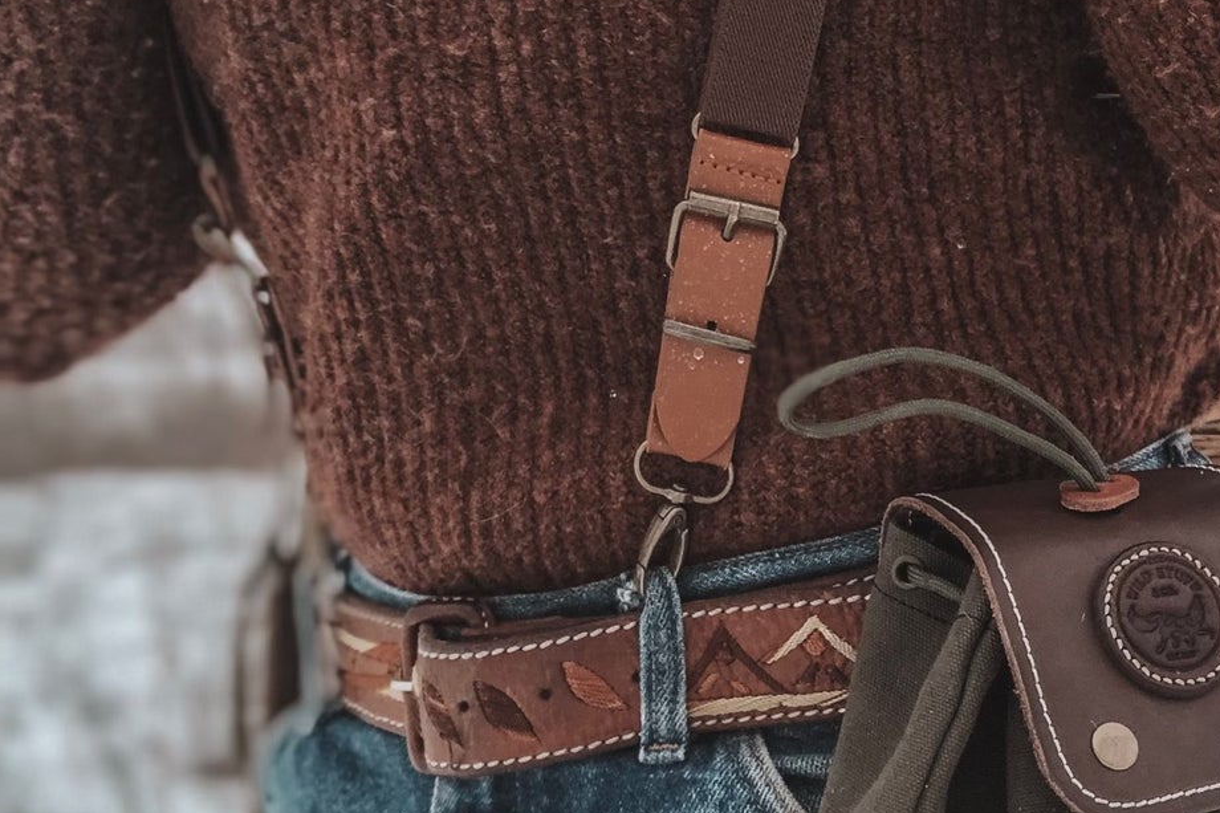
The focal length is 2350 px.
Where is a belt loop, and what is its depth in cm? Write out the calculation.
Position in the image: (662, 670)
Edges: (662, 562), (665, 761)
Span in the image = √((665 − 662)² + (761 − 562)²) = 199 px
Real span ≈ 5.4 cm
Distance from the camera = focal length × real span ÷ span in the image = 2350 × 5.4 ÷ 199 = 63.8 cm
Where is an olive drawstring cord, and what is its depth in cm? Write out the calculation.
Position in the image: (942, 410)
Edges: (789, 383), (1093, 444)
Span in the image = √((1093 − 789)² + (444 − 383)²) = 310 px
Real span ≈ 8.1 cm
Distance from the camera = focal length × real span ÷ span in the image = 2350 × 8.1 ÷ 310 = 61.4 cm
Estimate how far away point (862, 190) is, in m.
0.650
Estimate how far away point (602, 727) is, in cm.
63.9
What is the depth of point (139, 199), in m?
0.795
